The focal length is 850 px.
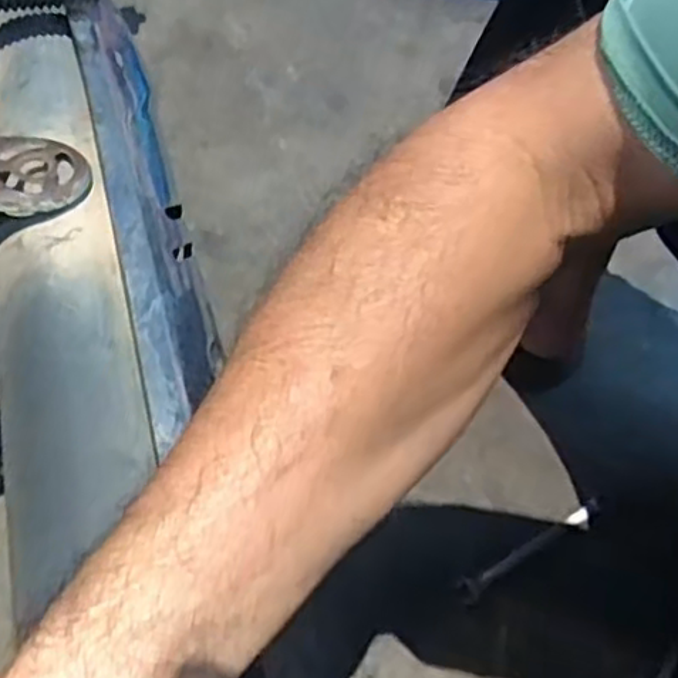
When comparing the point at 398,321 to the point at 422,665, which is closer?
the point at 398,321

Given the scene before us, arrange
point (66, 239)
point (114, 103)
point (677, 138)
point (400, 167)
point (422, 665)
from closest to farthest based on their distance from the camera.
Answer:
point (677, 138), point (400, 167), point (66, 239), point (114, 103), point (422, 665)

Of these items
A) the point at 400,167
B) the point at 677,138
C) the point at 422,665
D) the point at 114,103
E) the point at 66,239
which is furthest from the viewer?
the point at 422,665

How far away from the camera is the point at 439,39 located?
3.318 feet

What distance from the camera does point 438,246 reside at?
0.893 feet

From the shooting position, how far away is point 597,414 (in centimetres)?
82.2

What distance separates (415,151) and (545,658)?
1.808ft

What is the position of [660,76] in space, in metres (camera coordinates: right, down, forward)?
(0.091, -0.076, 0.247)

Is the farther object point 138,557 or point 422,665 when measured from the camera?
point 422,665

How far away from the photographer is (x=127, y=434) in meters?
0.38

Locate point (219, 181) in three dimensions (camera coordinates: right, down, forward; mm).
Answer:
(-130, -172, 905)

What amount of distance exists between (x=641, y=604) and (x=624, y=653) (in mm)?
41

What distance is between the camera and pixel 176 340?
0.39m

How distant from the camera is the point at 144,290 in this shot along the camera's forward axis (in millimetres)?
401

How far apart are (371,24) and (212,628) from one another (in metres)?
0.88

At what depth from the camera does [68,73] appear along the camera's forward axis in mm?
515

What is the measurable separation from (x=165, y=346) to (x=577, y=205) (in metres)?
0.19

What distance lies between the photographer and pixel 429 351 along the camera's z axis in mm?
280

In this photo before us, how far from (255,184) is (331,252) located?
2.142ft

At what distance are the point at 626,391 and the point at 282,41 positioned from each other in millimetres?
543

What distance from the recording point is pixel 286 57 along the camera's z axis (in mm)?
985

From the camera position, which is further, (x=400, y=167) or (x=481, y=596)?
(x=481, y=596)

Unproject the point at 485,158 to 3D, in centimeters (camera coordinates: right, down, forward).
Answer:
(4.7, -5.9, 27.7)
